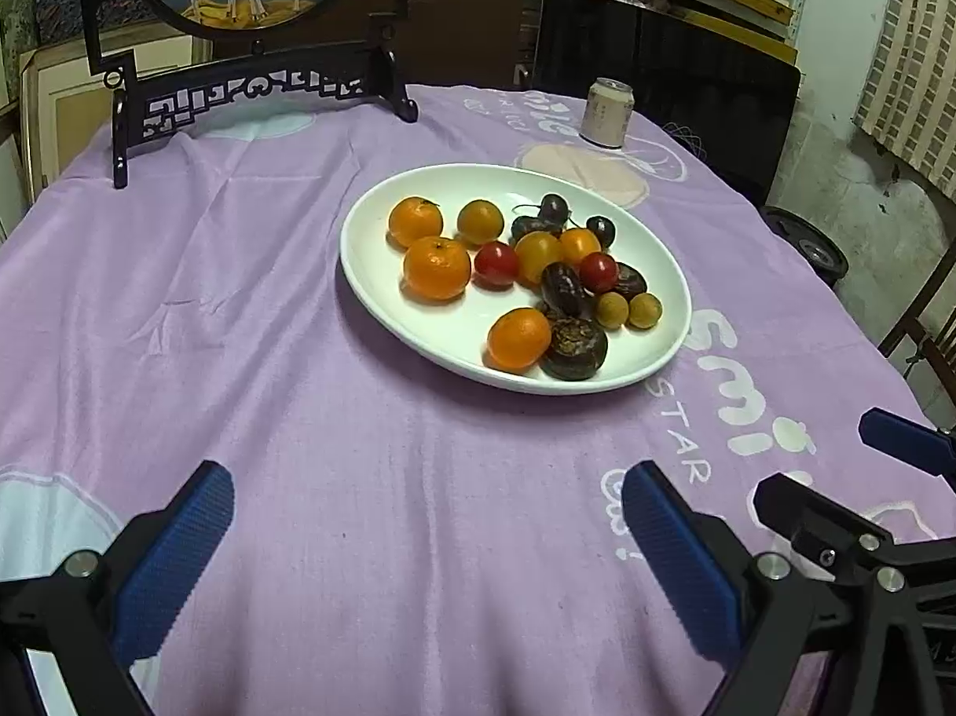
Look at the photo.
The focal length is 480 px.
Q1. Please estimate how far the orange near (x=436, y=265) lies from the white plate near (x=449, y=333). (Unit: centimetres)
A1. 4.4 centimetres

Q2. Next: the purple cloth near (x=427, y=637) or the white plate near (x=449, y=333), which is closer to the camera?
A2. the purple cloth

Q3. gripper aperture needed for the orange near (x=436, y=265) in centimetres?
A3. 4.4 centimetres

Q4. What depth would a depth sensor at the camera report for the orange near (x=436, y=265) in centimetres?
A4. 30.5 centimetres

